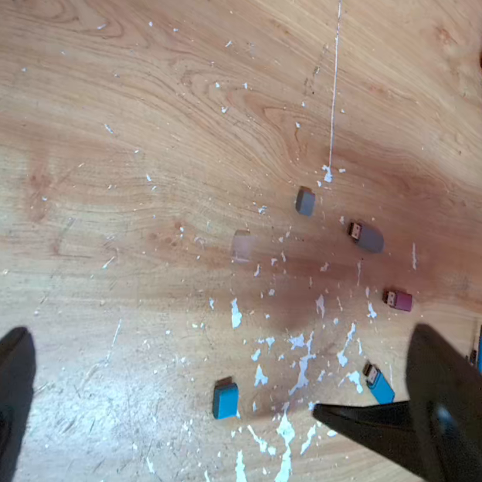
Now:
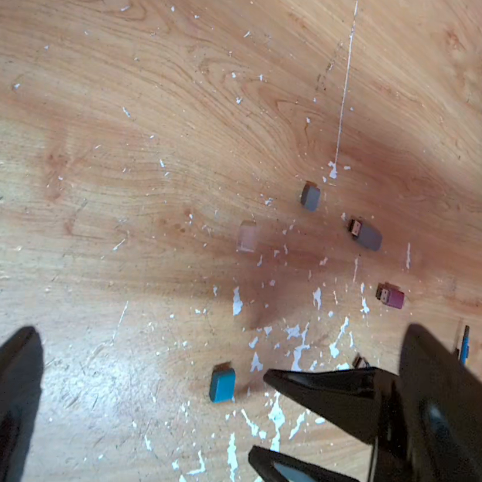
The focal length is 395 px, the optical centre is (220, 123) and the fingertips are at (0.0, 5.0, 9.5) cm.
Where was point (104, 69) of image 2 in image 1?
[84, 87]
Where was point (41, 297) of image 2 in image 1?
[30, 320]
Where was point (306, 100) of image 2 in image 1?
[295, 105]
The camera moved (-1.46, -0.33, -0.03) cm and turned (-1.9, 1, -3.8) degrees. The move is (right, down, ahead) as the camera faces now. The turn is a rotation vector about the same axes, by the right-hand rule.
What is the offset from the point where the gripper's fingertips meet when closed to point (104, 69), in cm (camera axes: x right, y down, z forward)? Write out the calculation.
Match in image 1: (84, 87)
Lens distortion: small
Without the rotation = (84, 87) rotated by (1.9, -1, 3.8) degrees = (79, 64)
Parallax in x = 79 - 104 = -25 px
Pixels from centre = 79 - 220 = -141 px
Depth = (focal length * move right - pixels from centre * move ahead) / parallax = (395 * (-1.46) - (-141) * (-0.03)) / (-25) = (-576.7 - 4.23) / (-25) = -580.93 / (-25) = 23.2 cm
Right of the camera ≈ -6.8 cm
Down from the camera ≈ -2.9 cm
From the fingertips = (right, down, depth) - fingertips = (-6.8, -2.9, 23.2) - (0.0, 5.0, 9.5) = (-6.8, -7.9, 13.7) cm
Between the fingers? no
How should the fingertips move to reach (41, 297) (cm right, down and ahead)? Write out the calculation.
Match in image 1: (30, 320)
Lens distortion: small
Without the rotation = (30, 320) rotated by (1.9, -1, 3.8) degrees = (12, 292)
Parallax in x = 12 - 41 = -29 px
Pixels from centre = 12 - 220 = -208 px
Depth = (focal length * move right - pixels from centre * move ahead) / parallax = (395 * (-1.46) - (-208) * (-0.03)) / (-29) = (-576.7 - 6.24) / (-29) = -582.94 / (-29) = 20.1 cm
Right of the camera ≈ -9.1 cm
Down from the camera ≈ 8.3 cm
From the fingertips = (right, down, depth) - fingertips = (-9.1, 8.3, 20.1) - (0.0, 5.0, 9.5) = (-9.1, 3.3, 10.6) cm
Between the fingers? no
